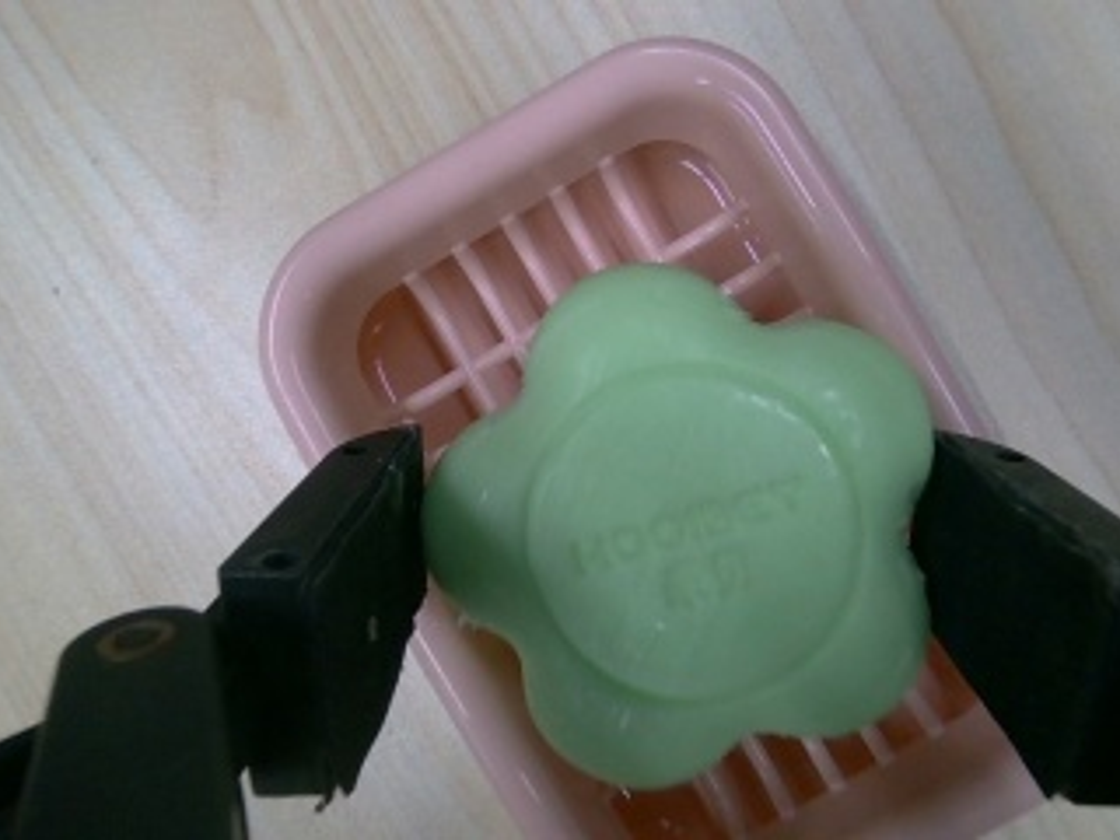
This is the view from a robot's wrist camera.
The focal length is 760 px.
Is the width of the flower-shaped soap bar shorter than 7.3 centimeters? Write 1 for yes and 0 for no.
1
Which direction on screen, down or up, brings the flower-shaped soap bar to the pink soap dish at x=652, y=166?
up
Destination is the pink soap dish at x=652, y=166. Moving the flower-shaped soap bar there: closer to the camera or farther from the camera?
farther
